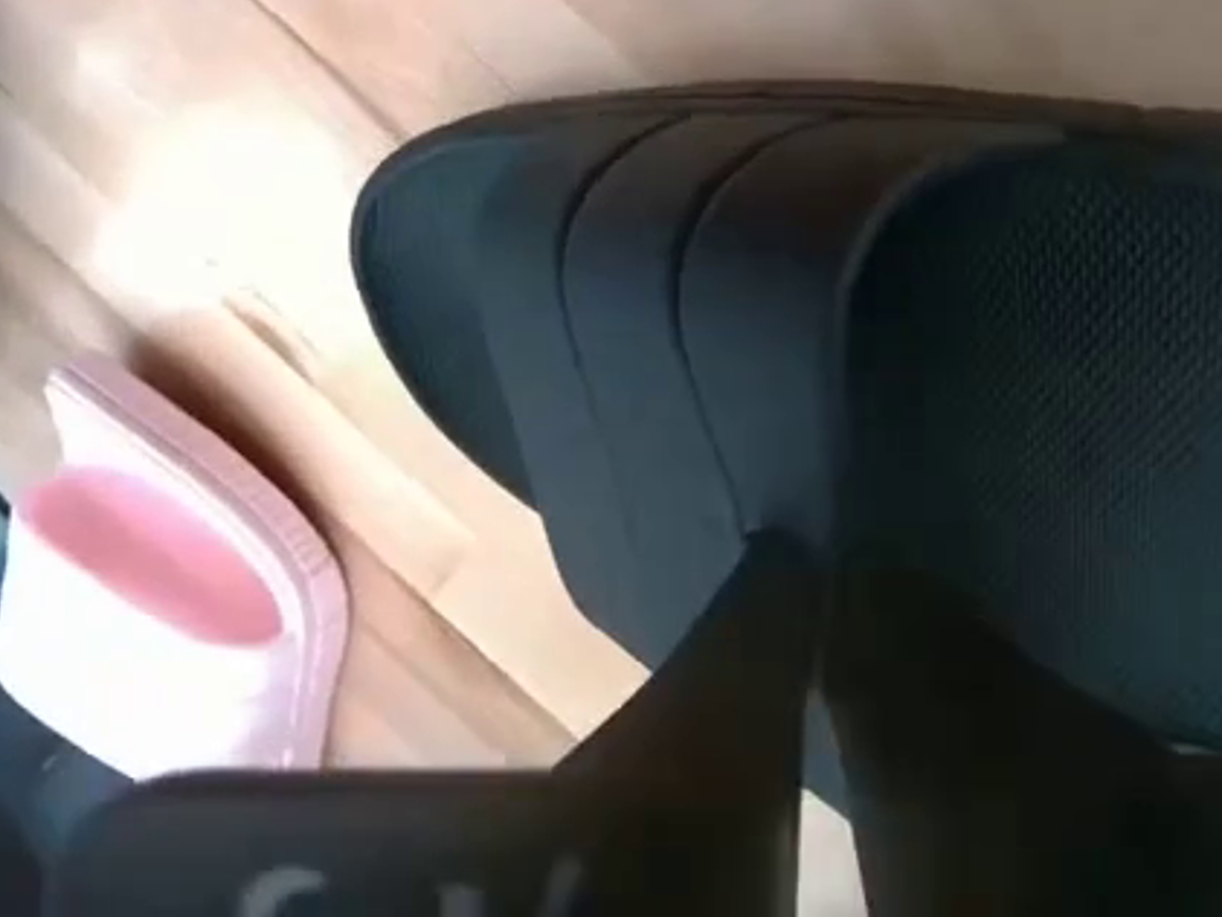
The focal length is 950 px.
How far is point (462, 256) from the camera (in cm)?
17.7
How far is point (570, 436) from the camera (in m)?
0.159
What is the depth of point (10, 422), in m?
0.361
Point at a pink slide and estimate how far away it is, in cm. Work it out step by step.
Pixel: (172, 616)
Opposite edges: (9, 546), (346, 611)
Size in the image = √((346 - 9)² + (611 - 546)²) = 343 px
Real size ≈ 9.9 cm
Distance = focal length · real size / size in the image = 950 · 9.9 / 343 = 27.4 cm
